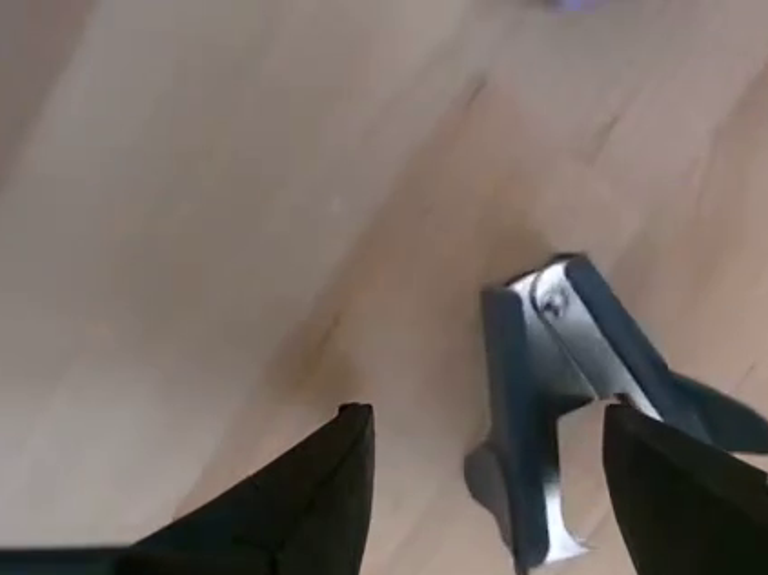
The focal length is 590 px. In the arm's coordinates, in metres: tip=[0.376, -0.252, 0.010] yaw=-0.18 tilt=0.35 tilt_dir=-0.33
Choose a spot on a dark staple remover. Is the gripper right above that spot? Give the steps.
Dark staple remover: pixel (554, 410)
Going straight down, the gripper lands at: (475, 412)
Offset right in the picture ≈ 0.013 m
Offset up in the picture ≈ 0.003 m
Picture right, in the arm's axes = (cos(yaw), sin(yaw)) = (cos(-0.18), sin(-0.18)) = (0.984, -0.179)
Picture up, in the arm's axes = (-sin(yaw), cos(yaw)) = (0.179, 0.984)
Move = offset right * picture right + offset up * picture up = 0.013 * (0.984, -0.179) + 0.003 * (0.179, 0.984) = (0.013, 0.001) m
Target = tip + move = (0.376, -0.252) + (0.013, 0.001) = (0.389, -0.251) m
Distance to move = sqrt(0.013^2 + 0.001^2) = 0.013 m
Lined up (within 0.02 m)? 0.013 < 0.02, so yes
